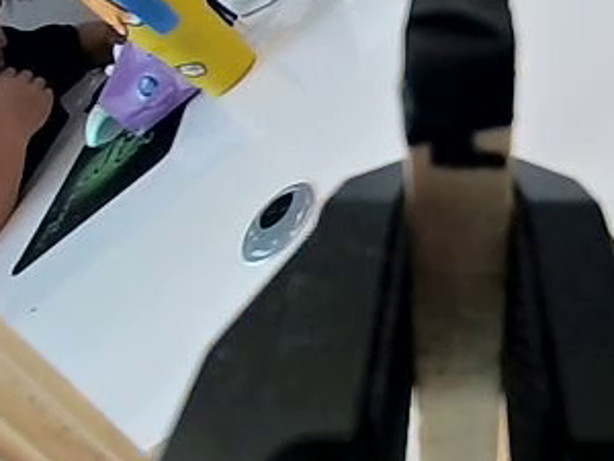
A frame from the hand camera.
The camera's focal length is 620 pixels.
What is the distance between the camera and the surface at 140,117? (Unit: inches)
30 inches
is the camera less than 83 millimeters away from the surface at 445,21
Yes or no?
Yes
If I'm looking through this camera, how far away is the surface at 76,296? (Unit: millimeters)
581 millimeters
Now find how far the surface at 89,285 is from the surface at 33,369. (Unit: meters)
0.37 meters
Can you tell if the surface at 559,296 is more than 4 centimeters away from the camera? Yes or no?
Yes
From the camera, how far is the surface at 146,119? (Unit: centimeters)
76 centimeters
